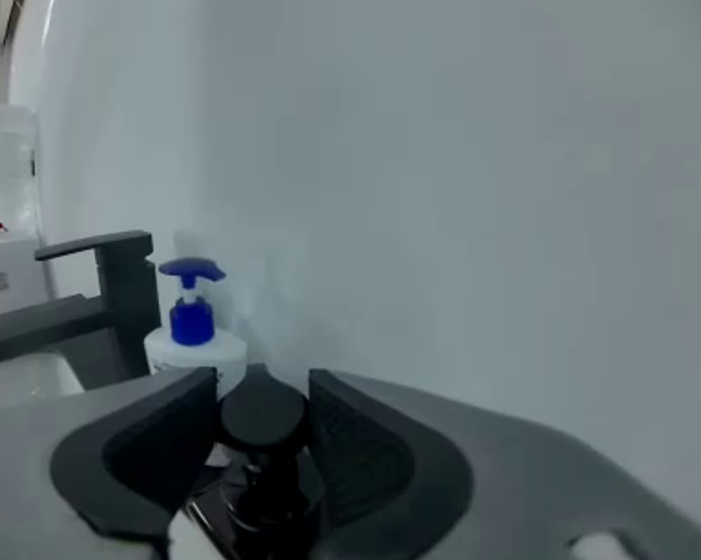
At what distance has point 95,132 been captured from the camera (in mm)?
270

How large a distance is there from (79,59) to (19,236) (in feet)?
2.17

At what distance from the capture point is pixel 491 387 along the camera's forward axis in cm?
17.0

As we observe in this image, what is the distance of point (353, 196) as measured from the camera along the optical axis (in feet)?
0.55

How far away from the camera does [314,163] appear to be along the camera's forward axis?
0.560 feet

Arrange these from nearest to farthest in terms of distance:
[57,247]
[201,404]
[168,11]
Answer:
[201,404], [57,247], [168,11]

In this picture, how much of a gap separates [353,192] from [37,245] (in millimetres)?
1043

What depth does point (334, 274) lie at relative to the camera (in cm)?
18.9

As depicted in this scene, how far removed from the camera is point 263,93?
0.548ft

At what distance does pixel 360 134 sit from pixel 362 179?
0.03 meters

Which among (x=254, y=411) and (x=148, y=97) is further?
(x=148, y=97)

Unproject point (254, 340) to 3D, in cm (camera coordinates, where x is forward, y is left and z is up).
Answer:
(23.3, 8.2, -5.5)

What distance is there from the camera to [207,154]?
20.1cm

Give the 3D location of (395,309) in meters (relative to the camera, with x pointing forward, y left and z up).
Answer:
(0.180, -0.028, -0.018)

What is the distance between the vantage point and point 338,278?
7.40 inches

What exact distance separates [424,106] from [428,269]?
91 mm

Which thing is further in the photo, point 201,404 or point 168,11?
point 168,11

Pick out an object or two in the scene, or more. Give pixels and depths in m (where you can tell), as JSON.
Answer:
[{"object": "white water-dispenser jug", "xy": [0, 172]}, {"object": "black cap", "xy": [263, 414], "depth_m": 0.101}, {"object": "black square faucet", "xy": [112, 285], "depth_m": 0.173}]
